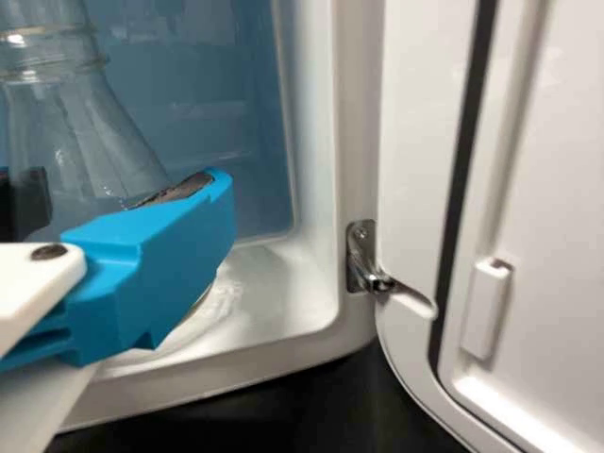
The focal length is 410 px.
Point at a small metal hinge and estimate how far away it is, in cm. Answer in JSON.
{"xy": [365, 276], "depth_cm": 15.2}
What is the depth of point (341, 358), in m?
0.188
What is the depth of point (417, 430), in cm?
16.0
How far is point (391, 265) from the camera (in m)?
0.145
